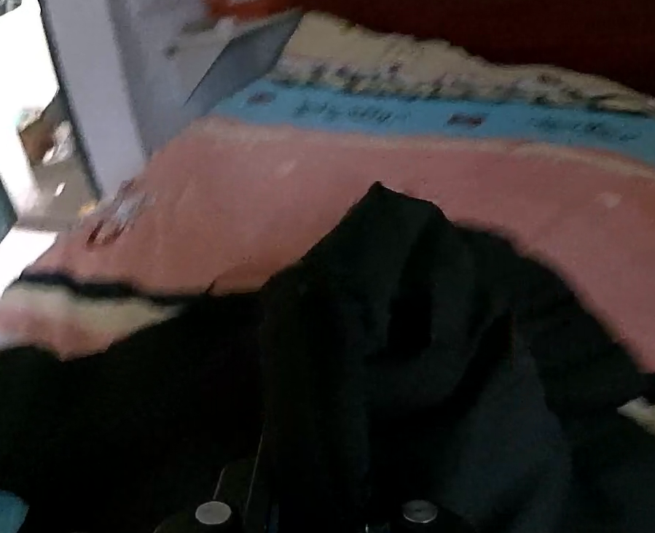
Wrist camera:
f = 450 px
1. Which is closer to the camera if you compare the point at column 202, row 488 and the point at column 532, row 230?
The point at column 202, row 488
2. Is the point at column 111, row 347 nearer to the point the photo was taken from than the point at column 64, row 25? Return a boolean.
True
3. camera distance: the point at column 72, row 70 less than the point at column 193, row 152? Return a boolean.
False
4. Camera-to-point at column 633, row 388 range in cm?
30.0 cm
